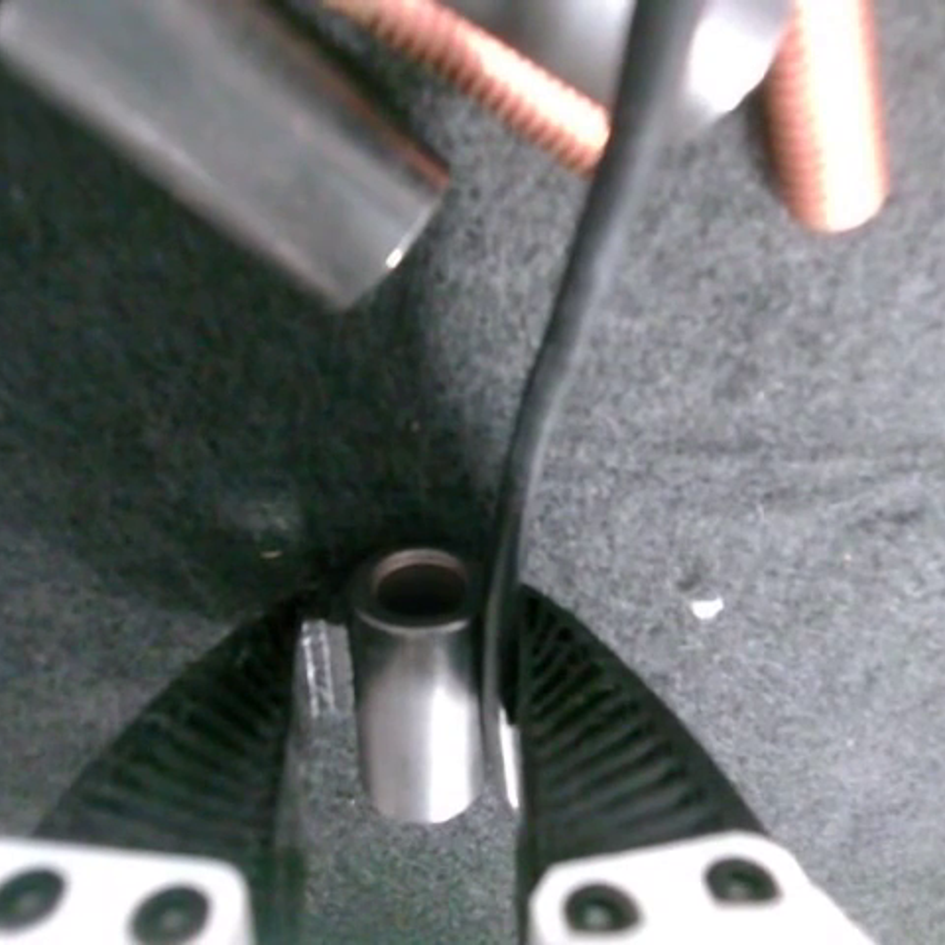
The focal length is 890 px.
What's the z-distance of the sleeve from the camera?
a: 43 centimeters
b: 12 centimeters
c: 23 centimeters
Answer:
b
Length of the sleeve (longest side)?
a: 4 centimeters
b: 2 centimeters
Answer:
a
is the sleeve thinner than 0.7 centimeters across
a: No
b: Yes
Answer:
a
